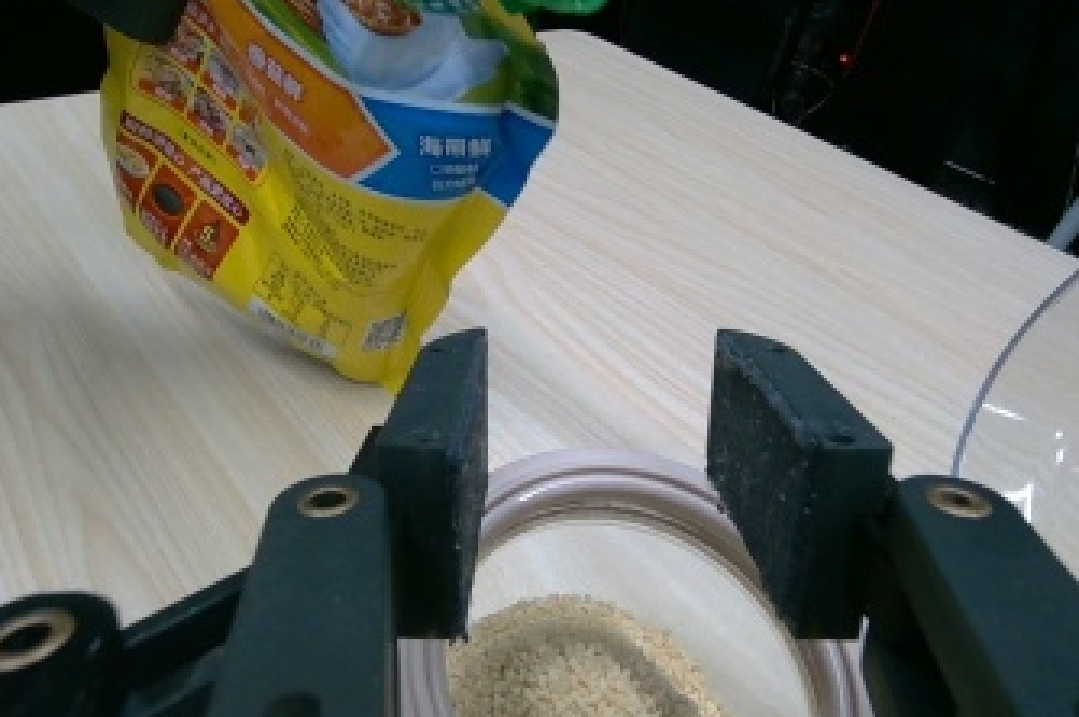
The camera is 19 cm above the work surface.
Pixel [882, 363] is 0 cm above the work surface.
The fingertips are 12 cm off the work surface.
